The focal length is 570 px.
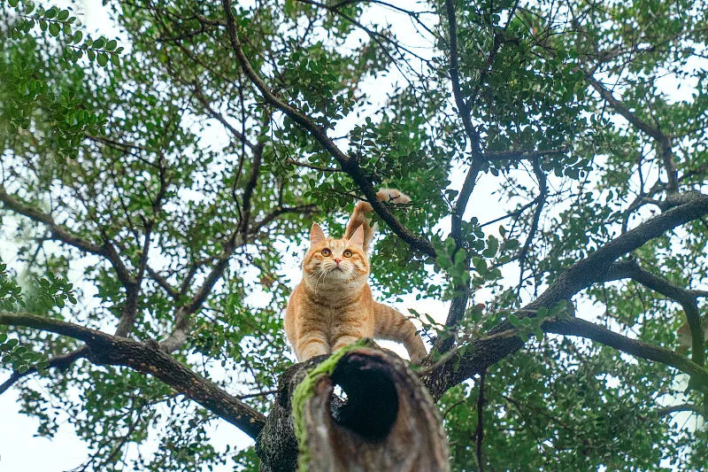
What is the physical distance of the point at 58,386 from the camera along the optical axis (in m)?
6.62

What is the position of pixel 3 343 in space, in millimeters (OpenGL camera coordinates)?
(-2519, -771, -4094)

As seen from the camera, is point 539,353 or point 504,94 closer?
point 504,94

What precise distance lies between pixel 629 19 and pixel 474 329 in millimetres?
6725

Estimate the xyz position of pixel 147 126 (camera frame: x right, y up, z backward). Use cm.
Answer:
(-259, 138, -714)

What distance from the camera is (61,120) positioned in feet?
13.1

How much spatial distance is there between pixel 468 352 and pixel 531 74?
222 cm

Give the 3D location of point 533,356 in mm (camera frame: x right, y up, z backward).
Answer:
(1937, -1301, -6148)

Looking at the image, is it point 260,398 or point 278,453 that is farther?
point 260,398

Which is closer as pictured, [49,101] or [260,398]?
[49,101]

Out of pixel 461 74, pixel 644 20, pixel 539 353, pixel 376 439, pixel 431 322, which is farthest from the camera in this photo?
pixel 644 20

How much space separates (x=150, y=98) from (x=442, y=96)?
4.01 meters

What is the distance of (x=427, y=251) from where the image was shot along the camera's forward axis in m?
4.84

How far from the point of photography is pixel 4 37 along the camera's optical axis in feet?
12.9

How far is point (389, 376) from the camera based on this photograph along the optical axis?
2082 mm

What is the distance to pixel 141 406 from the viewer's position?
605 cm

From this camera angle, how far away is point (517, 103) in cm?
466

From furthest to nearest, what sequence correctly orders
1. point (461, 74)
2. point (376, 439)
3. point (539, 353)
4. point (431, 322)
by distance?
1. point (539, 353)
2. point (461, 74)
3. point (431, 322)
4. point (376, 439)

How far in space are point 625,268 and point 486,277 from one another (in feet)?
8.67

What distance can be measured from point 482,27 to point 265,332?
4.51m

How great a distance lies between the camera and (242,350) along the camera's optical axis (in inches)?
272

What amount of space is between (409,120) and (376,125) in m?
2.21

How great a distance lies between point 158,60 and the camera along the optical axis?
7.73 m
